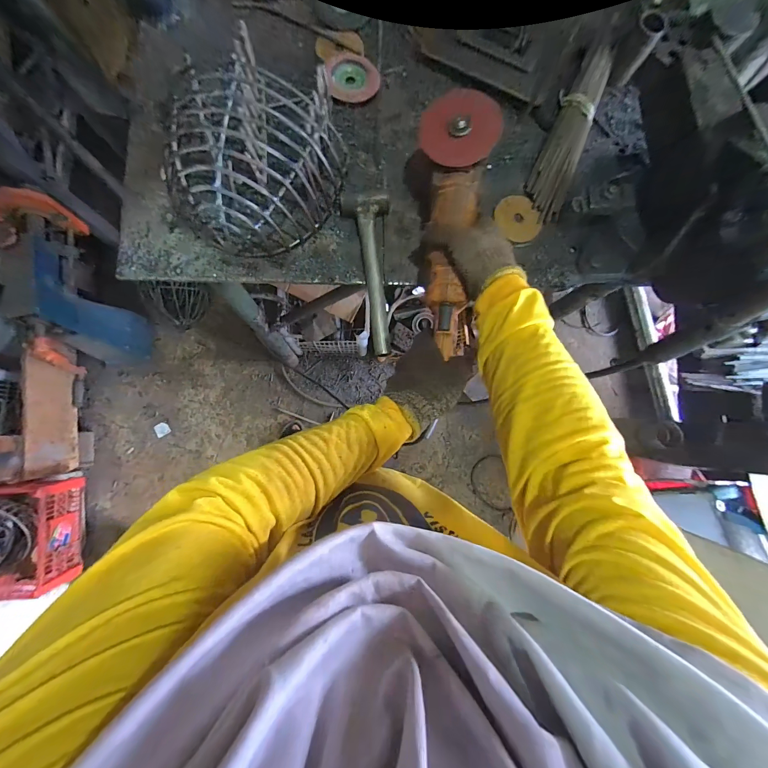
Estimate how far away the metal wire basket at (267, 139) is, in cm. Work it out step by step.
Edge pixels: (242, 20), (242, 257)
Physical span across the view ≈ 31.1 cm
Span in pixels = 257 − 20 = 237 px
Focal length ≈ 330 px
Distance = focal length × physical span ÷ span in pixels = 330 × 31.1 ÷ 237 = 43.3 cm
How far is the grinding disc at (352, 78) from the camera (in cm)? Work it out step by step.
Edge pixels: (326, 77), (381, 77)
Physical span across the view ≈ 8.5 cm
Span in pixels = 381 − 326 = 55 px
Distance = focal length × physical span ÷ span in pixels = 330 × 8.5 ÷ 55 = 51.0 cm
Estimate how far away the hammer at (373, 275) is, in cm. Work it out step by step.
Edge pixels: (377, 191), (379, 360)
Physical span across the view ≈ 24.3 cm
Span in pixels = √((379 − 377)² + (360 − 191)²) = 169 px
Distance = focal length × physical span ÷ span in pixels = 330 × 24.3 ÷ 169 = 47.4 cm
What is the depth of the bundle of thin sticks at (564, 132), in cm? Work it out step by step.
Edge pixels: (604, 41), (538, 212)
Physical span across the view ≈ 28.4 cm
Span in pixels = √((604 − 538)² + (212 − 41)²) = 183 px
Distance = focal length × physical span ÷ span in pixels = 330 × 28.4 ÷ 183 = 51.2 cm
